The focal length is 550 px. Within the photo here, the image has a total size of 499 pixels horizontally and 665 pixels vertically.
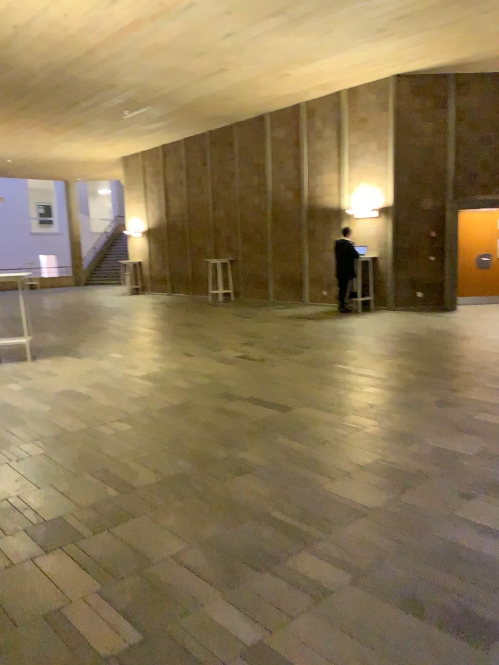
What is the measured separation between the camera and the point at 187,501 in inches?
124

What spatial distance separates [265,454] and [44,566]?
65.7 inches

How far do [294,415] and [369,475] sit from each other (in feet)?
4.41

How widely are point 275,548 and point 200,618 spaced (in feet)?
1.90

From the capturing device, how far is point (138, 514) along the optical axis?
119 inches

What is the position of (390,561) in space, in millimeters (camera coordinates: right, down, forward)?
(638, 1065, 2496)

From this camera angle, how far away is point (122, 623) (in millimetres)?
2125

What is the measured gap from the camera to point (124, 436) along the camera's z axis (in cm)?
433

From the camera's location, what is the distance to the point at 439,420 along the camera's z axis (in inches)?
175

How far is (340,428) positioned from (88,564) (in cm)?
232

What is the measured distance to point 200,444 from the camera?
4094mm

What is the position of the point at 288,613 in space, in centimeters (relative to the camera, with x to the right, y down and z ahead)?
(16, 112, 214)

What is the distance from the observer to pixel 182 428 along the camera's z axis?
4480 millimetres

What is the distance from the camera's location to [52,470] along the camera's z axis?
368 centimetres

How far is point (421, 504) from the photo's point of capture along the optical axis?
3.06 metres

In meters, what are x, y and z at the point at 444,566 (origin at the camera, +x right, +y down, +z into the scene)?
(0.87, 1.07, 2.46)

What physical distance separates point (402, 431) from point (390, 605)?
2160 mm
